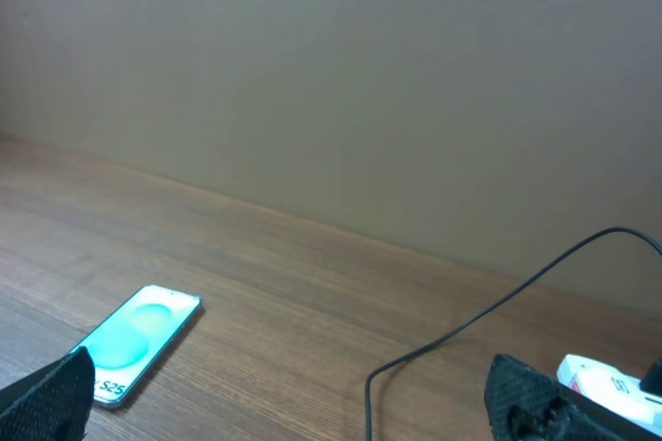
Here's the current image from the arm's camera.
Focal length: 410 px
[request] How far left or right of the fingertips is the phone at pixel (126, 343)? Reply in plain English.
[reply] 14.4 cm to the left, roughly.
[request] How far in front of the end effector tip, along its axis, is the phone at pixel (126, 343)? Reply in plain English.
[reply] 20.3 cm more.
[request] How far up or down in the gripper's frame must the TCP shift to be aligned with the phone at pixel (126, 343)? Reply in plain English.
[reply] It's 16.9 cm down in the gripper's frame.
